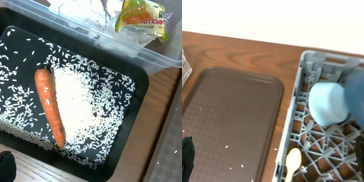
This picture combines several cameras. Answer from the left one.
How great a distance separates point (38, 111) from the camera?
308 mm

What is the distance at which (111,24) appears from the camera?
0.301m

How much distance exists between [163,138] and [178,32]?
180 millimetres

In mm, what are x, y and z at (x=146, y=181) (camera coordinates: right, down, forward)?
(92, 150, 297)

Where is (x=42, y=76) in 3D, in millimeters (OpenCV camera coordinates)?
(-76, -22, 289)

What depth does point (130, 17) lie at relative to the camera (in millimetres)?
298

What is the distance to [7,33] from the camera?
326 millimetres

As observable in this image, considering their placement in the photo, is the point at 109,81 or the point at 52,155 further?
the point at 109,81

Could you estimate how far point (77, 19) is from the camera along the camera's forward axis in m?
0.302

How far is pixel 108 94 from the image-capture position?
0.316 metres

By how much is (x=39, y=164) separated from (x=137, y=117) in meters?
0.182

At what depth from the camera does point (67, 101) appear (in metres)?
0.311

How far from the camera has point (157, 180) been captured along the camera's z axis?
298 millimetres

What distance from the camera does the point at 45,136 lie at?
30.2 centimetres

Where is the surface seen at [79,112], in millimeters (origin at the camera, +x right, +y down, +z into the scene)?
(-18, 37, 309)

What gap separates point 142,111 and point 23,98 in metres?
0.204

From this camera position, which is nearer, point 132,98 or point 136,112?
point 136,112

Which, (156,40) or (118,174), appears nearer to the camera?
(118,174)

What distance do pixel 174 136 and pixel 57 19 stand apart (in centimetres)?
26.4

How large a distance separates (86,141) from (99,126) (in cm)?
3.3

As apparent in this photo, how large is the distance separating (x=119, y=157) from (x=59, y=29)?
0.702 feet
